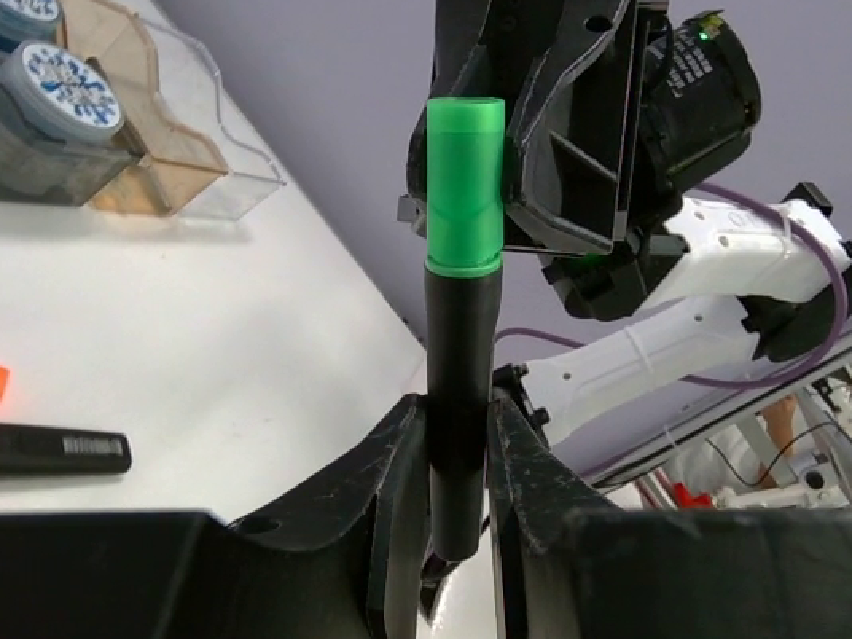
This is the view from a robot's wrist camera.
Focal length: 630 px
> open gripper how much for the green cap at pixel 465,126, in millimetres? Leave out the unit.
14
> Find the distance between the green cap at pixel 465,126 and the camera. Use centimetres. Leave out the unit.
11.7
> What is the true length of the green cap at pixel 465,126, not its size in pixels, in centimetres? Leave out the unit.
3.4
